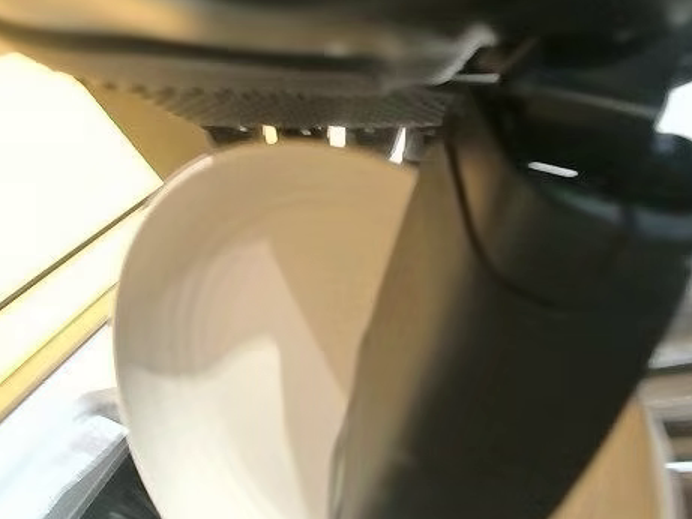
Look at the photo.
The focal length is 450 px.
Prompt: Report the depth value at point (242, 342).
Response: 18.3 cm

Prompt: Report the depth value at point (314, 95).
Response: 6.7 cm

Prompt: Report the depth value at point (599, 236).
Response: 5.1 cm

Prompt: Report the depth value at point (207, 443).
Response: 19.5 cm

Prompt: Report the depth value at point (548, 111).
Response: 5.6 cm

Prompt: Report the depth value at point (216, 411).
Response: 19.2 cm

